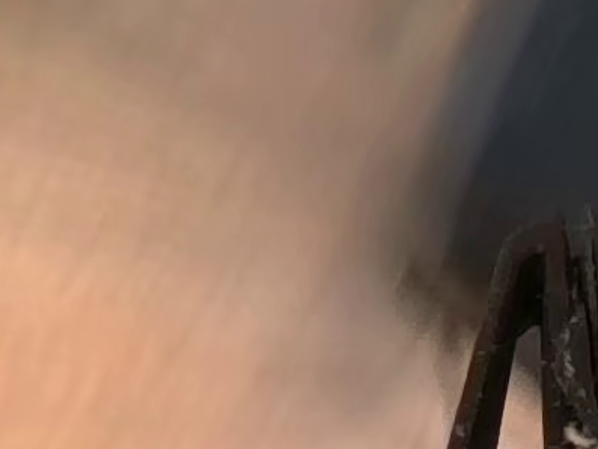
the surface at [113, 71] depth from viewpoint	308 millimeters
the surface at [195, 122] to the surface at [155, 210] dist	33 millimeters
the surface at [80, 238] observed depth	333 millimeters
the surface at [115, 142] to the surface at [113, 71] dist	25 millimeters
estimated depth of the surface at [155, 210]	352 millimeters
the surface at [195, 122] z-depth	345 millimeters
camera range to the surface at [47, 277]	329 millimeters
